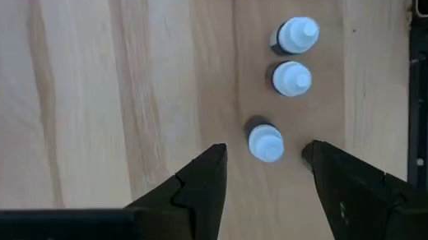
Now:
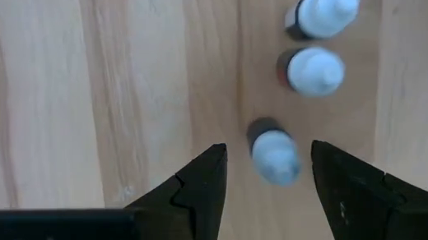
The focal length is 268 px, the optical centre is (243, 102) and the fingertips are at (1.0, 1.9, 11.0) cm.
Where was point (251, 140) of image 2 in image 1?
[247, 133]
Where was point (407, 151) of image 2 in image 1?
[371, 138]
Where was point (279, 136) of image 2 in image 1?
[268, 128]
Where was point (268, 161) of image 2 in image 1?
[260, 146]
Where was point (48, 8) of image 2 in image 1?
[88, 38]
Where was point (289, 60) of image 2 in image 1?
[273, 71]
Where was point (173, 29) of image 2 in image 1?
[184, 52]
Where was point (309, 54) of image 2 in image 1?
[287, 66]
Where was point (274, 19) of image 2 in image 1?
[261, 39]
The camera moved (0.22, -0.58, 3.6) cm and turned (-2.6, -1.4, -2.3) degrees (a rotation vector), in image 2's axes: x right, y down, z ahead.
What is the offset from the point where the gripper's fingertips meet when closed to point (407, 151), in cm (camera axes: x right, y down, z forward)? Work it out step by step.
Match in image 1: (371, 138)
Lens distortion: small
Without the rotation = (371, 138) rotated by (2.6, 1.4, 2.3) degrees = (377, 131)
Disparity in x = 377 - 407 = -30 px
Pixels from centre = 377 - 243 = 134 px
Depth = (focal length · move right - pixels from centre · move ahead) / disparity = (268 · 0.22 - 134 · 3.6) / (-30) = (58.96 - 482.4) / (-30) = -423.44 / (-30) = 14.1 cm
Right of the camera = (x - centre x) · depth / focal length = (407 - 243) · 14.1 / 268 = 8.6 cm
Down from the camera = (y - centre y) · depth / focal length = (151 - 102) · 14.1 / 268 = 2.6 cm
From the fingertips = (right, down, depth) - fingertips = (8.6, 2.6, 14.1) - (1.0, 1.9, 11.0) = (7.6, 0.7, 3.1) cm
Is that point where the fingertips would close? no
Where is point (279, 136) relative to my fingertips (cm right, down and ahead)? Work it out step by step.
Match in image 1: (268, 128)
Lens distortion: small
Without the rotation = (268, 128) rotated by (2.6, 1.4, 2.3) degrees = (274, 117)
Disparity in y = 117 - 136 = -19 px
Pixels from centre = 117 - 102 = 15 px
Depth = (focal length · move down - pixels from centre · move ahead) / disparity = (268 · (-0.58) - 15 · 3.6) / (-19) = (-155.44 - 54) / (-19) = -209.44 / (-19) = 11.0 cm
Right of the camera = (x - centre x) · depth / focal length = (279 - 243) · 11.0 / 268 = 1.5 cm
Down from the camera = (y - centre y) · depth / focal length = (136 - 102) · 11.0 / 268 = 1.4 cm
From the fingertips = (right, down, depth) - fingertips = (1.5, 1.4, 11.0) - (1.0, 1.9, 11.0) = (0.5, -0.5, 0.0) cm
Is that point where the fingertips would close? yes
